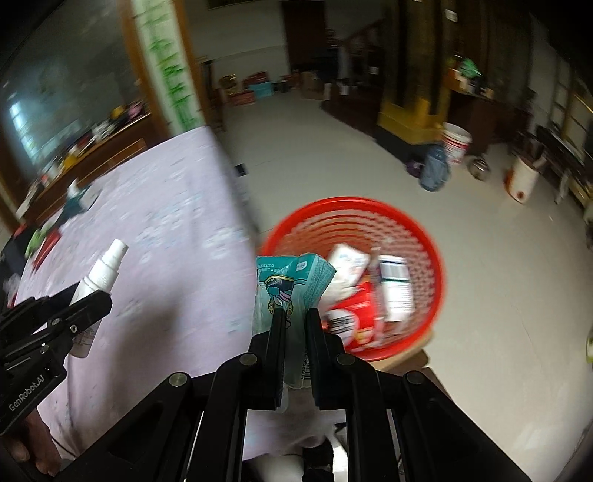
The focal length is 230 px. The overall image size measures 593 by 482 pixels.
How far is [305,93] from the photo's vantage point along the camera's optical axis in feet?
10.056

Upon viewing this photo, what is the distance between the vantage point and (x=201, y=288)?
10.48 inches

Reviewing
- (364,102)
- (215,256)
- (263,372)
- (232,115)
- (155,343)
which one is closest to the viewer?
(263,372)

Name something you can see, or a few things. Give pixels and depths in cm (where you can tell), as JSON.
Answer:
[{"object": "teal carton", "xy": [289, 289], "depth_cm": 12.3}, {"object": "white packet", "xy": [348, 261], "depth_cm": 34.2}, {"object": "dark-banded label", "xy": [397, 293], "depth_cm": 25.1}, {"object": "red mesh basket", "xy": [426, 237]}]

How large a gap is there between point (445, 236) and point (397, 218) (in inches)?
49.35

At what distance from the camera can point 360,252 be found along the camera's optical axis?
344 mm

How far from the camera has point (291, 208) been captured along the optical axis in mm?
1480

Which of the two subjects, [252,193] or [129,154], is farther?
[252,193]

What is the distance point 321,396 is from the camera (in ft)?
0.215

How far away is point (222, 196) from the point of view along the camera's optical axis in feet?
1.240

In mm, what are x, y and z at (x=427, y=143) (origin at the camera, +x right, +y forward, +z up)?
(1178, 1558, 981)

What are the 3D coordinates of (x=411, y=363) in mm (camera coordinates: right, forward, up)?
(267, 420, -241)

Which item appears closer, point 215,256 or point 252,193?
point 215,256

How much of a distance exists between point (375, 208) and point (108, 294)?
306mm

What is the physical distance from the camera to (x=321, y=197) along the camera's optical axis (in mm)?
1515

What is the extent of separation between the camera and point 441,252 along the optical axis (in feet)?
3.761

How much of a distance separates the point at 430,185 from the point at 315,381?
179.3cm

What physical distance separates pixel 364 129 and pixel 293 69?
2.806 meters
